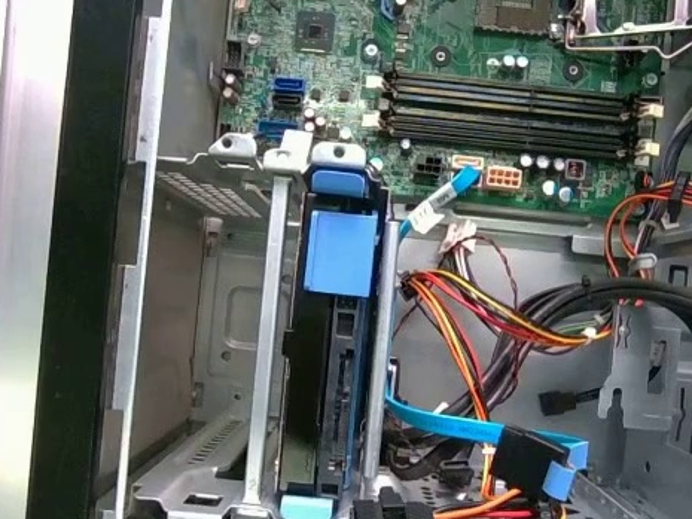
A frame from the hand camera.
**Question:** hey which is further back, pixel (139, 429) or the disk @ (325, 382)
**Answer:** pixel (139, 429)

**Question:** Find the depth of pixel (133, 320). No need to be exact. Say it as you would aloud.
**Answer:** one hundred eighty millimetres

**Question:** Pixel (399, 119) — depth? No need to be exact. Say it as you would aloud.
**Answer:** three hundred twenty-eight millimetres

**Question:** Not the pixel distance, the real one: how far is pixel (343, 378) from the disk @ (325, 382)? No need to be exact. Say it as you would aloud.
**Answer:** six millimetres

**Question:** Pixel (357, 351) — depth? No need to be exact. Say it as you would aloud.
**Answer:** one hundred ninety-four millimetres

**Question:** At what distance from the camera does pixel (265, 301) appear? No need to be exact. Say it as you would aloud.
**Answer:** one hundred ninety-two millimetres

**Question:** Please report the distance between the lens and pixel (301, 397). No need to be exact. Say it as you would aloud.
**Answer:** one hundred ninety-one millimetres

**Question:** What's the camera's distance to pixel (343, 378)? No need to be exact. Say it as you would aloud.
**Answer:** one hundred ninety-two millimetres

